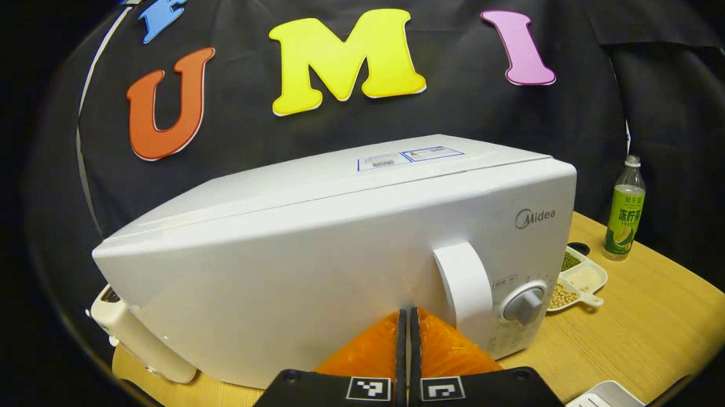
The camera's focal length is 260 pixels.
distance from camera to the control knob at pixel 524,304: 13 cm
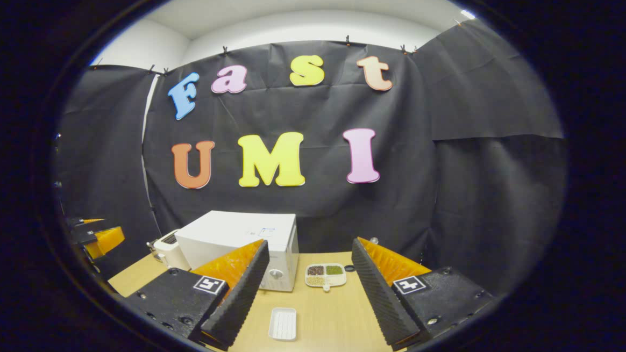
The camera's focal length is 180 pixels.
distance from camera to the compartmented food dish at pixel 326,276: 56 cm
